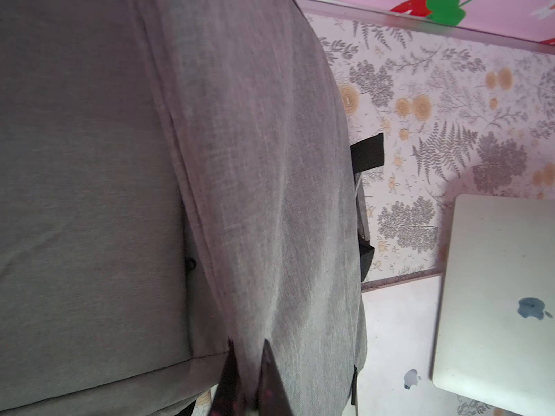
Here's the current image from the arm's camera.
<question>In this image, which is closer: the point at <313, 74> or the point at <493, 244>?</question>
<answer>The point at <313, 74></answer>
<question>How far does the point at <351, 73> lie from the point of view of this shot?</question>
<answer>Approx. 14.3 inches</answer>
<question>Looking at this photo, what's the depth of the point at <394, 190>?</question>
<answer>Approx. 15.5 inches</answer>
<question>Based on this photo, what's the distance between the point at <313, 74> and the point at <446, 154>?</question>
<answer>Approx. 15.1 inches</answer>
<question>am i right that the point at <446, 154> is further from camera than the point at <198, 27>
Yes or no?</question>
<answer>Yes</answer>
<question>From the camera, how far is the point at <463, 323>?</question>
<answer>Approx. 16.1 inches</answer>
